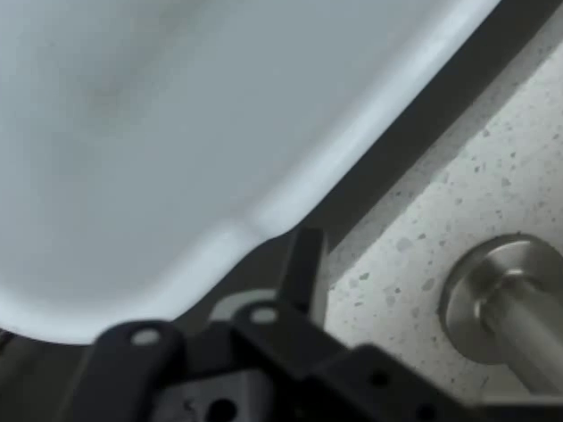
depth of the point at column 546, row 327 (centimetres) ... 20
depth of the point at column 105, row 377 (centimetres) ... 10
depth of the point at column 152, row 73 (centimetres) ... 39
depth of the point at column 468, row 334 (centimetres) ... 23
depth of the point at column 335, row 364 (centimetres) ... 10
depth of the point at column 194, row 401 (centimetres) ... 12
